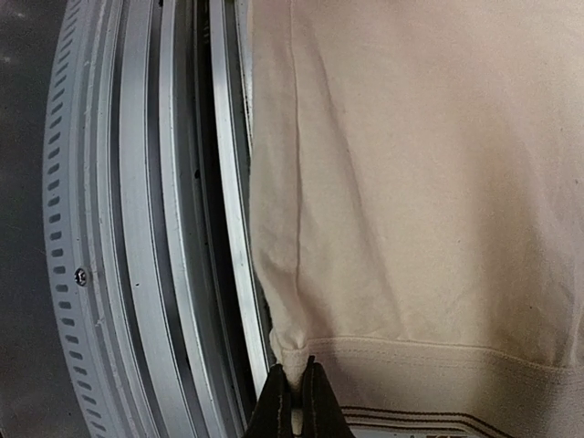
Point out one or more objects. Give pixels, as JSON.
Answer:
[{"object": "dark striped band", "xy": [411, 418]}]

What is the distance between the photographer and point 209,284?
13.5 centimetres

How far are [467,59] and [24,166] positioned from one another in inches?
11.47

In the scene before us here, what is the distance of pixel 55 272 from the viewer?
6.27 inches

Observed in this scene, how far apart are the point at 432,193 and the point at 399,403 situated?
0.074 m

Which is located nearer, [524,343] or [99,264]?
[524,343]

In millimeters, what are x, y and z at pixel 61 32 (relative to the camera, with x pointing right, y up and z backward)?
(-191, 152, -175)

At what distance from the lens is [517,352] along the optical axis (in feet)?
0.270

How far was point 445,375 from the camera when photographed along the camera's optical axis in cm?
8.8

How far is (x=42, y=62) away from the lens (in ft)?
0.600

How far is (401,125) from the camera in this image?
3.87 inches

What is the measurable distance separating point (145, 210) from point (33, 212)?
12.6cm

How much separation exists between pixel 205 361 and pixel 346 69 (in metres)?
0.133

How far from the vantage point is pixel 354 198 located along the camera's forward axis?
0.099m

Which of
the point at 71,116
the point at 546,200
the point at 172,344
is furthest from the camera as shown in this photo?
the point at 71,116

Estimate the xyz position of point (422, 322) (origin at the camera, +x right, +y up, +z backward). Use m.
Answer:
(0.042, -0.035, -0.092)

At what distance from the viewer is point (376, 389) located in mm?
94

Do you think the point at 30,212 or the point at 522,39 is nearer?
the point at 522,39
